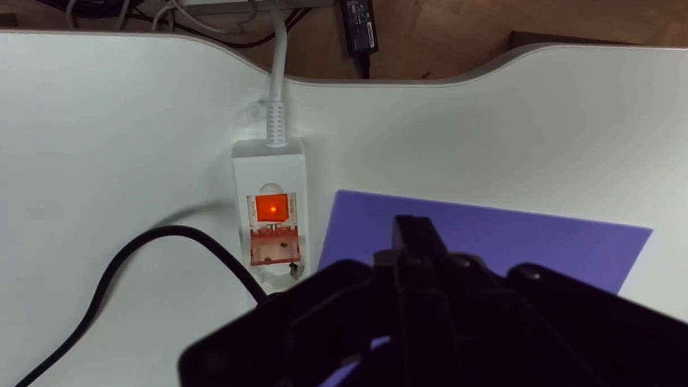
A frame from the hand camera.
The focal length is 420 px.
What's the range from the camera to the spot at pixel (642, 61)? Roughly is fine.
348 mm
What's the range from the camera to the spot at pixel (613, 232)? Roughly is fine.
417 mm
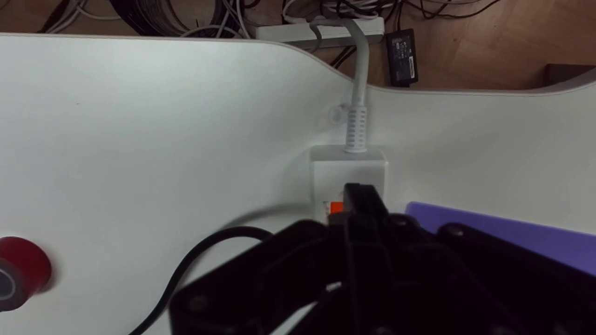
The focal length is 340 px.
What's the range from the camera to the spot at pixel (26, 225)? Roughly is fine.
271 mm
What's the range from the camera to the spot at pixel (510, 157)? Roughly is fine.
252 mm
